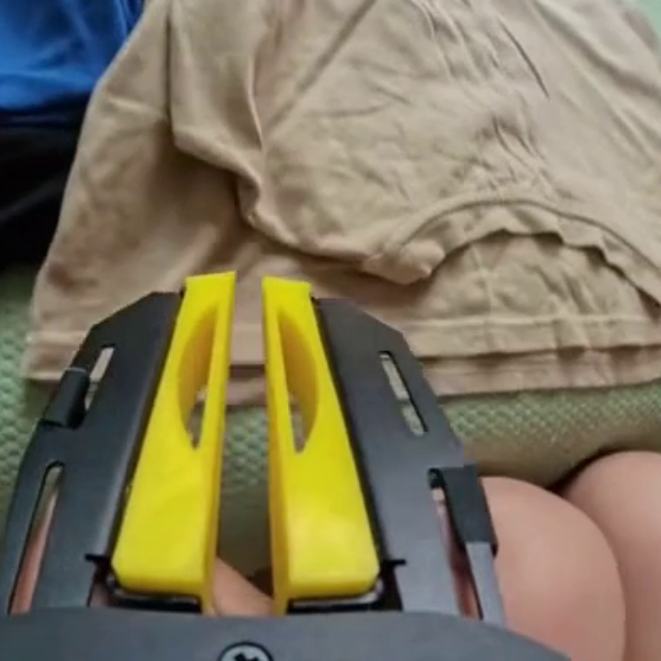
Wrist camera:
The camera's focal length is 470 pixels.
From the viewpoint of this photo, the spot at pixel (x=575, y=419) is 26.0 centimeters away.
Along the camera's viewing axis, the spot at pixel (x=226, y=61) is 18.2 centimeters out.
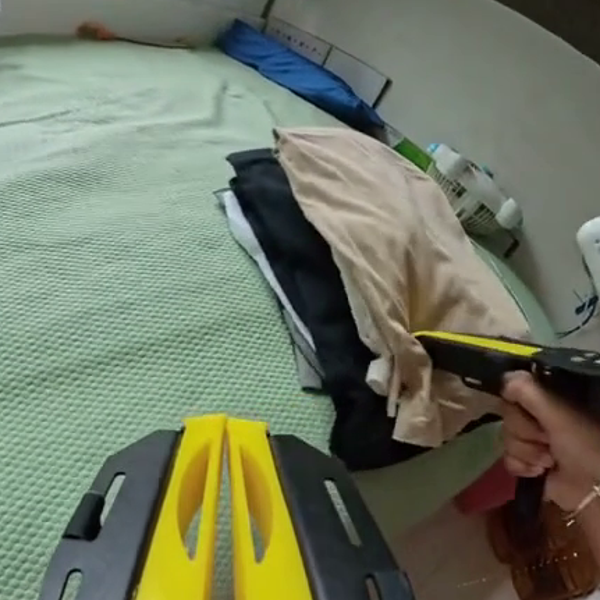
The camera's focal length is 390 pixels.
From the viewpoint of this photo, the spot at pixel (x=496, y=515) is 99.3 centimeters away.
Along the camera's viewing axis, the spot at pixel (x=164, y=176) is 51.6 centimeters out.
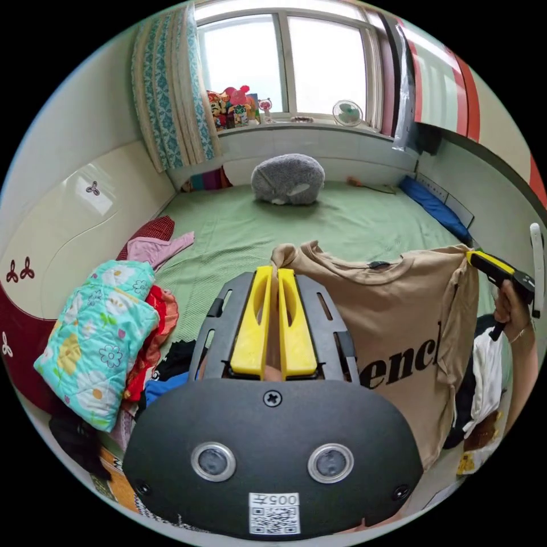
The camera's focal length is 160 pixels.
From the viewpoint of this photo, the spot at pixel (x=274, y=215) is 77.1 centimeters away.
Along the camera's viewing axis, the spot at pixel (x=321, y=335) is 7.5 centimeters out.
